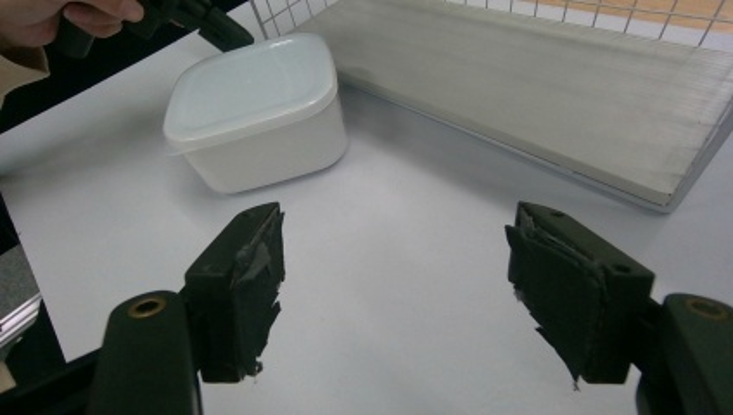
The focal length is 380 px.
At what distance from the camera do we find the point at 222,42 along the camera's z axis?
0.318 metres

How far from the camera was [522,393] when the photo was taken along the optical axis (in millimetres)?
174

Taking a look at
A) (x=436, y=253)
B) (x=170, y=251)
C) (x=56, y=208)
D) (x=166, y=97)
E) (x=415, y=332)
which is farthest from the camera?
(x=166, y=97)

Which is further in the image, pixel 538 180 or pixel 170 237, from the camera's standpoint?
pixel 170 237

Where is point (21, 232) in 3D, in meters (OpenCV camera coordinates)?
(-0.288, 0.021, 0.313)

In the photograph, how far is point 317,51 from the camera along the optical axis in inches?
11.03

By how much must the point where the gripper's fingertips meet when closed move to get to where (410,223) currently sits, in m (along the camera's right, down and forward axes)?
(0.020, 0.004, 0.133)

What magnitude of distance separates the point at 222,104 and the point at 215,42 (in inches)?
3.67

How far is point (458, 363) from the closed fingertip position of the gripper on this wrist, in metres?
0.110

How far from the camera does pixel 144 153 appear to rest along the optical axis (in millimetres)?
354

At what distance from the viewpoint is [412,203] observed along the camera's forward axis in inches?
10.04

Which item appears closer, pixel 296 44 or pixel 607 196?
pixel 607 196

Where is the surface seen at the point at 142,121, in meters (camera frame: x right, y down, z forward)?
(-0.233, -0.089, 0.390)

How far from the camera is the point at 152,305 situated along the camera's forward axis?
69mm

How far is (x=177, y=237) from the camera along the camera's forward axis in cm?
27.6

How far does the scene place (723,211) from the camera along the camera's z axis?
20.9 centimetres

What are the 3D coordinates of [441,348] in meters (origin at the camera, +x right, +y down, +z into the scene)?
(0.039, 0.073, 0.193)

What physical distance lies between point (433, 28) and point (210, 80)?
21.6 centimetres

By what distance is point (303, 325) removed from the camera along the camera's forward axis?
21.5cm

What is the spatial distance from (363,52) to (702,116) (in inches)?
10.45

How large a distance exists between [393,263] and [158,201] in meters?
0.206

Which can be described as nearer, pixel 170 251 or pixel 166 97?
pixel 170 251

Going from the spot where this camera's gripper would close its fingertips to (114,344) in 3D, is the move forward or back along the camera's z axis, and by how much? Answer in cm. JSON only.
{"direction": "back", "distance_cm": 5.4}

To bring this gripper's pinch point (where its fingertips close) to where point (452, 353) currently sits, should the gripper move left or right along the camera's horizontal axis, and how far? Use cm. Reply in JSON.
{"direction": "right", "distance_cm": 3.5}

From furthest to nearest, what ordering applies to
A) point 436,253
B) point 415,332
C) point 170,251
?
point 170,251 → point 436,253 → point 415,332

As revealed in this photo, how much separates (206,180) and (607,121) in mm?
282

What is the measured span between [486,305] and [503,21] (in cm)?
27.7
